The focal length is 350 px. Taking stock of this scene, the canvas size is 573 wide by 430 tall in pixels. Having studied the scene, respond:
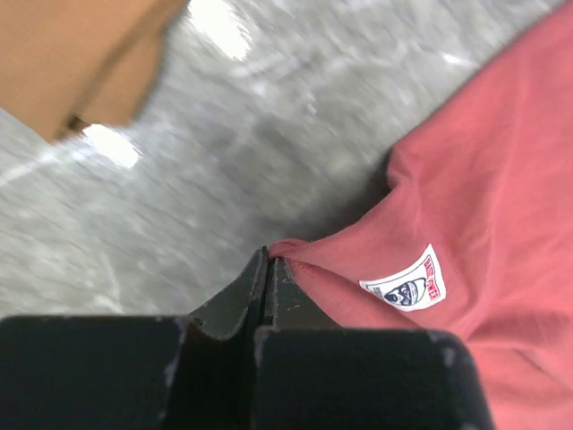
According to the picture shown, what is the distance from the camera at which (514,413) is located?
0.252 m

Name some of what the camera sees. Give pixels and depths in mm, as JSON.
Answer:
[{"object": "white label", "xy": [404, 285], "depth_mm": 162}]

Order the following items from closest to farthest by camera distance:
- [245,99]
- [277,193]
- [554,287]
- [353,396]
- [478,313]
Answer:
[353,396]
[245,99]
[277,193]
[478,313]
[554,287]

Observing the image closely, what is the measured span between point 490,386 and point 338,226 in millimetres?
170

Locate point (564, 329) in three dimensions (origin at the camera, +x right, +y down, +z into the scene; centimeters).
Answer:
(18.8, 7.5, 23.3)

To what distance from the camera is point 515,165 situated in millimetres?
199

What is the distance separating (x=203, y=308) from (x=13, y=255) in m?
0.129

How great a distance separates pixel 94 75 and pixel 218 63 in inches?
1.98

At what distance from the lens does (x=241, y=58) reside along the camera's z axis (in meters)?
0.152

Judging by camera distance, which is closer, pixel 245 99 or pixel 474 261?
pixel 245 99

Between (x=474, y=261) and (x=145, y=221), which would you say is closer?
(x=145, y=221)

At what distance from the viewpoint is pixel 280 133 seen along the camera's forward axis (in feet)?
0.553

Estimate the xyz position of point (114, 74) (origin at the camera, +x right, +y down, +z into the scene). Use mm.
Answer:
(-65, -54, 131)

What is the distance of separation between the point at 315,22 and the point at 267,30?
2.2 cm

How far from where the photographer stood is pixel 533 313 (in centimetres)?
23.0

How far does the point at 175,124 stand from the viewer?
0.156 m

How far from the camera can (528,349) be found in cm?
22.7

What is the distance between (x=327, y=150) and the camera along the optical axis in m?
0.177
